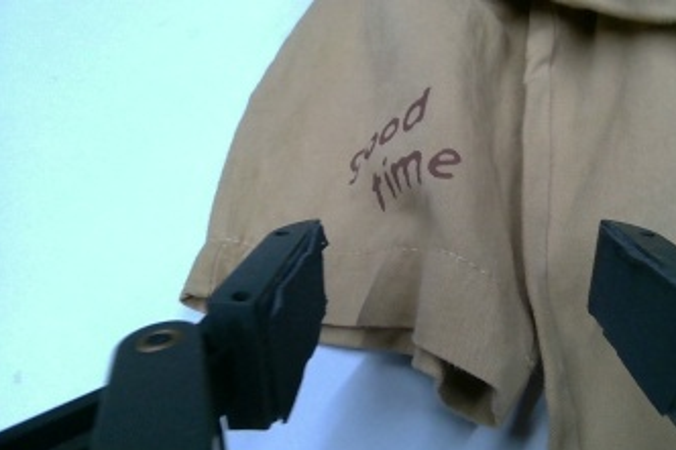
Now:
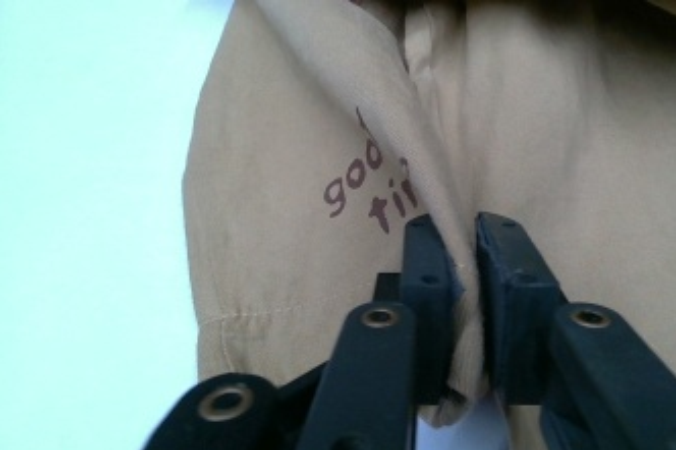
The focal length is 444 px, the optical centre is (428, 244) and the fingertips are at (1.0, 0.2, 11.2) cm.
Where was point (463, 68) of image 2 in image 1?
[587, 70]
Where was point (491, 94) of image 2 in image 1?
[615, 100]
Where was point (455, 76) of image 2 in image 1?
[575, 76]
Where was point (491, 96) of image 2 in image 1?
[615, 102]
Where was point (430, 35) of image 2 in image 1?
[553, 34]
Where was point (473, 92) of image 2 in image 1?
[594, 96]
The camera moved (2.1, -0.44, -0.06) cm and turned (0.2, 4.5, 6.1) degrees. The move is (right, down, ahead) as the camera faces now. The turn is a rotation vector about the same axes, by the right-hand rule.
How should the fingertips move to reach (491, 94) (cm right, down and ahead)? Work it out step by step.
Same point in image 1: (615, 100)
Lens distortion: small
Without the rotation = (615, 100) rotated by (-0.2, -4.5, -6.1) degrees = (559, 89)
Shift in x = 559 − 491 = 68 px
Pixels from centre = 559 − 428 = 131 px
Depth = (focal length × move right − pixels from centre × move ahead) / shift = (444 × 2.1 − 131 × (-0.06)) / 68 = (932.4 − (-7.86)) / 68 = 940.26 / 68 = 13.8 cm
Right of the camera = (x − centre x) × depth / focal length = (491 − 428) × 13.8 / 444 = 2.0 cm
Down from the camera = (y − centre y) × depth / focal length = (94 − 244) × 13.8 / 444 = -4.7 cm
From the fingertips = (right, down, depth) − fingertips = (2.0, -4.7, 13.8) − (1.0, 0.2, 11.2) = (1.0, -4.9, 2.6) cm
Between the fingers? no
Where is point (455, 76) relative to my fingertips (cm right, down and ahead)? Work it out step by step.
Same point in image 1: (575, 76)
Lens distortion: small
Without the rotation = (575, 76) rotated by (-0.2, -4.5, -6.1) degrees = (519, 69)
Shift in x = 519 − 455 = 64 px
Pixels from centre = 519 − 428 = 91 px
Depth = (focal length × move right − pixels from centre × move ahead) / shift = (444 × 2.1 − 91 × (-0.06)) / 64 = (932.4 − (-5.46)) / 64 = 937.86 / 64 = 14.7 cm
Right of the camera = (x − centre x) × depth / focal length = (455 − 428) × 14.7 / 444 = 0.9 cm
Down from the camera = (y − centre y) × depth / focal length = (76 − 244) × 14.7 / 444 = -5.6 cm
From the fingertips = (right, down, depth) − fingertips = (0.9, -5.6, 14.7) − (1.0, 0.2, 11.2) = (-0.1, -5.8, 3.5) cm
Between the fingers? no
